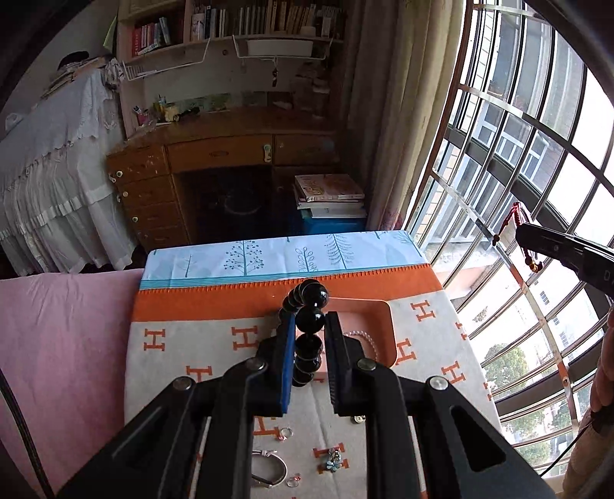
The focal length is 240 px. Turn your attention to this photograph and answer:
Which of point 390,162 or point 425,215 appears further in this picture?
point 425,215

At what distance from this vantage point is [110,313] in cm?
46.5

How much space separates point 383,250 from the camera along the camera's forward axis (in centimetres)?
53.8

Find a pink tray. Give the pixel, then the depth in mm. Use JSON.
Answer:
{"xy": [380, 319], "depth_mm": 394}

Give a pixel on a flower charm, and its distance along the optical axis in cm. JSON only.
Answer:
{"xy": [332, 461], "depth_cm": 24.0}

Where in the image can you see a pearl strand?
(365, 340)

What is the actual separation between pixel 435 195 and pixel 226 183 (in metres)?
1.135

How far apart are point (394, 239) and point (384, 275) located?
13.6 cm

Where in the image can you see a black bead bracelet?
(309, 334)

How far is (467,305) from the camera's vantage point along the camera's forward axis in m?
0.683

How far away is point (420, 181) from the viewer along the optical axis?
0.652m

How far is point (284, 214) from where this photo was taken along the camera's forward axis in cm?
122.3

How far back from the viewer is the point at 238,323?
1.266 feet

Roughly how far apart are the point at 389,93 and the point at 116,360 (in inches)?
42.22

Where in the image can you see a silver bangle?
(269, 470)

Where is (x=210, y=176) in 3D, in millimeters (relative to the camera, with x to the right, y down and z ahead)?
(-560, -497, 1256)

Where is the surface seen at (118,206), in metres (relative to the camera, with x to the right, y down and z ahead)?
(-1.065, -0.305, 1.002)

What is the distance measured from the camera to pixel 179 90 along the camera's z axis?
0.989 metres

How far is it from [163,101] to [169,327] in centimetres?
138.1

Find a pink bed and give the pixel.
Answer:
(65, 338)

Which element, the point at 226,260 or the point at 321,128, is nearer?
the point at 226,260

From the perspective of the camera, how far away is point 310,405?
0.305 meters
